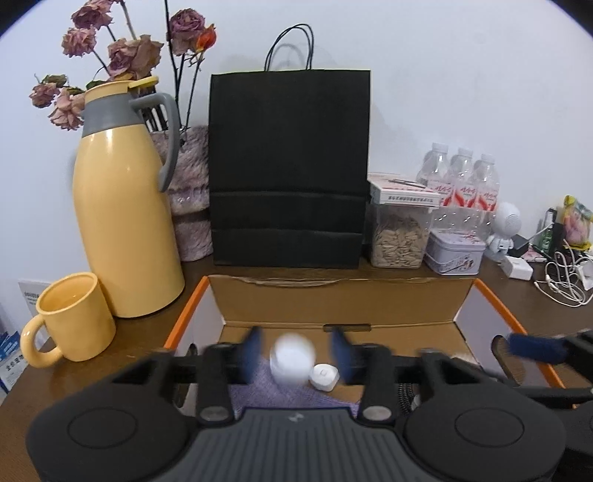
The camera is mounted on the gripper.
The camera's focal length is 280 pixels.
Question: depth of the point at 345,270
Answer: ~18.2 inches

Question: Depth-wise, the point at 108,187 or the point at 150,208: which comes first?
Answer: the point at 108,187

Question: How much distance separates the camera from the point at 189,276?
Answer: ~17.2 inches

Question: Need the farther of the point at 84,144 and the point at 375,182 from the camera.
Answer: the point at 375,182

